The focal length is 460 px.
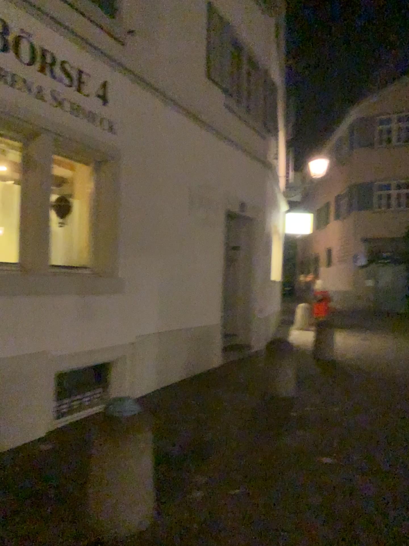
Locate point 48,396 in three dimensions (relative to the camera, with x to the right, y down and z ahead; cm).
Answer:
(-136, 114, 401)

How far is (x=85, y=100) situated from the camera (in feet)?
14.2

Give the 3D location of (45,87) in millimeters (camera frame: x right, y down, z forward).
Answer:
(-1355, -1530, 3898)

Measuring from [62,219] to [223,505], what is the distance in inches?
118

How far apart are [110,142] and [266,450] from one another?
3246mm

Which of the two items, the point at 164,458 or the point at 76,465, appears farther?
the point at 164,458

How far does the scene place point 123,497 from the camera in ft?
8.32

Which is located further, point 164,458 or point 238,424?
point 238,424

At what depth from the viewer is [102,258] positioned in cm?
474

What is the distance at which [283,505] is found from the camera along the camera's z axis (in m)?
2.95

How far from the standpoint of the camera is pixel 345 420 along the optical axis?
4.71 meters

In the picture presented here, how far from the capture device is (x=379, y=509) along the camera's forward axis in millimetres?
2973

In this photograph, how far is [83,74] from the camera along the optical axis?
429 cm

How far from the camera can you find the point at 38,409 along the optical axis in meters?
3.88

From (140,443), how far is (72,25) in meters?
3.64

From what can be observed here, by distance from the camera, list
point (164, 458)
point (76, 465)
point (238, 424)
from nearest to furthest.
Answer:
1. point (76, 465)
2. point (164, 458)
3. point (238, 424)

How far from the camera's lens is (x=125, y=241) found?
489cm

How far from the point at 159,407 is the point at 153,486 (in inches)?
77.8

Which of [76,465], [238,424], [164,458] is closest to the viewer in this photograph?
[76,465]

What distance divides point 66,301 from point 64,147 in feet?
4.61

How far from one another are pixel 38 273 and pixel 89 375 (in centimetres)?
122

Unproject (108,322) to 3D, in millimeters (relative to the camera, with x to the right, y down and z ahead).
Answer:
(-983, 569, 4730)
